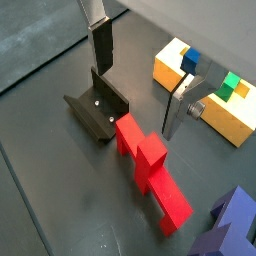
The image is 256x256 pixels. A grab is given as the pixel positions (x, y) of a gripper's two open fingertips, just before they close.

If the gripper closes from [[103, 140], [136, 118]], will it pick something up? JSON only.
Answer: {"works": false, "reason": "off_balance"}

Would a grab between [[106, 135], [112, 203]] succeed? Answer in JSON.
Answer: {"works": false, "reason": "misses"}

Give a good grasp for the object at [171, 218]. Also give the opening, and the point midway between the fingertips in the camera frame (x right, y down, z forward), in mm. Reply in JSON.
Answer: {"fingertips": [[125, 171], [170, 148]], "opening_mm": 79, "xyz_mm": [37, 37, 242]}

